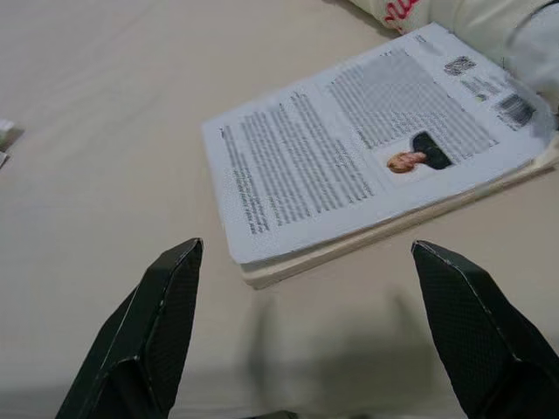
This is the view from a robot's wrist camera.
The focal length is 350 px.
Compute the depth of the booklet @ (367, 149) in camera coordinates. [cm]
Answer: The booklet @ (367, 149) sits about 23.1 cm away.
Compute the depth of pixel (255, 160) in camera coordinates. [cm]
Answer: Pixel (255, 160) sits about 25.1 cm away.
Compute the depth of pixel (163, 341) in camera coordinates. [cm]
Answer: Pixel (163, 341) sits about 7.4 cm away.
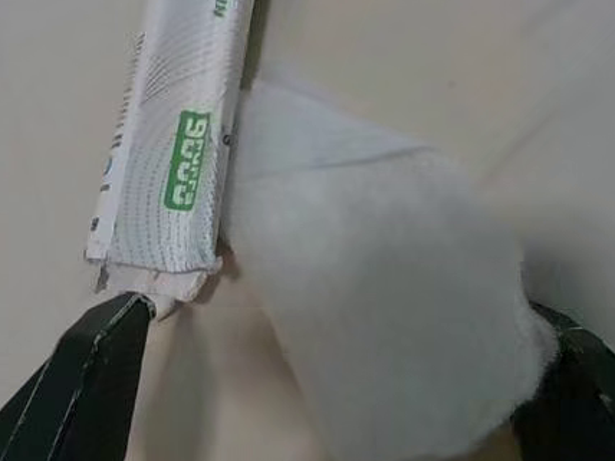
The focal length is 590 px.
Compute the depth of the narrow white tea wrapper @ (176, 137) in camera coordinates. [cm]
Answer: The narrow white tea wrapper @ (176, 137) sits about 11.9 cm away.
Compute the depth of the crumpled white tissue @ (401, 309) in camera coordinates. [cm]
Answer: The crumpled white tissue @ (401, 309) sits about 9.5 cm away.
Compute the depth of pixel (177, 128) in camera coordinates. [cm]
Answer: Pixel (177, 128) sits about 11.9 cm away.
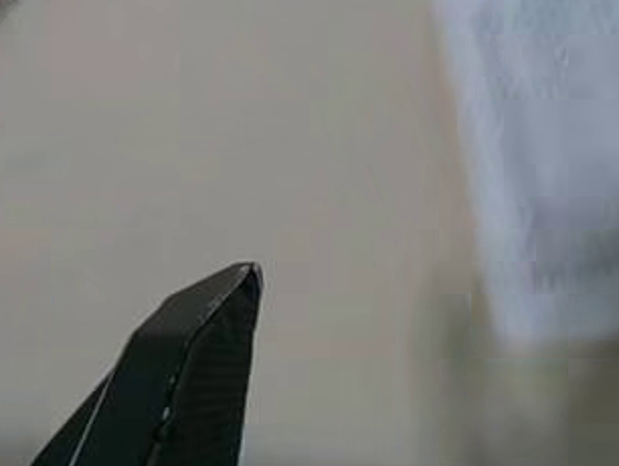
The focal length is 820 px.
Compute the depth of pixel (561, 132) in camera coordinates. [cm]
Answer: Pixel (561, 132) sits about 26.7 cm away.
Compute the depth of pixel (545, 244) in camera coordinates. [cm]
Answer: Pixel (545, 244) sits about 25.9 cm away.
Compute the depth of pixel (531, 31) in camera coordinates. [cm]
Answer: Pixel (531, 31) sits about 28.0 cm away.
